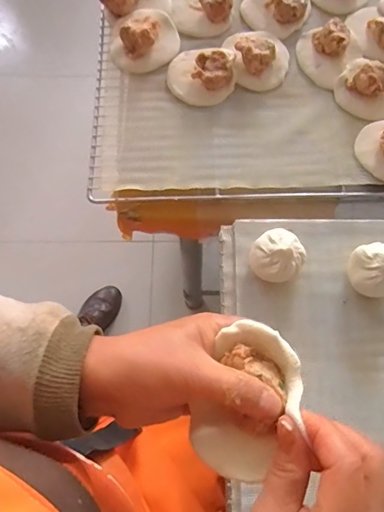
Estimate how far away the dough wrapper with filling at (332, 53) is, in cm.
54.5
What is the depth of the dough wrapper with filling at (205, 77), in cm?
53.0
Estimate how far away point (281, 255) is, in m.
0.410
